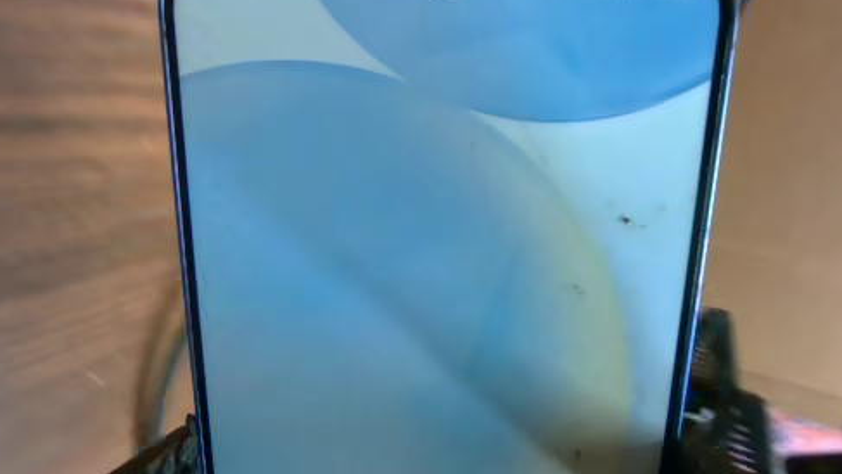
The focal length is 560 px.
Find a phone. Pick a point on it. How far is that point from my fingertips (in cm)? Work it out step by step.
Where the fingertips would meet: pixel (438, 459), depth ≈ 9.5 cm
Phone: pixel (448, 104), depth ≈ 7.6 cm
Ahead = object depth − fingertip depth = 7.6 − 9.5 = -1.9 cm
Right of the fingertips ≈ 0.2 cm
Down from the fingertips ≈ -5.5 cm
Total distance = √(ahead² + right² + down²) = √((-1.9)² + 0.2² + (-5.5)²) = 5.8 cm
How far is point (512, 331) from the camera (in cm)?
8.3
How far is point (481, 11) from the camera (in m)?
0.073
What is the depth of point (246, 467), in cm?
8.8
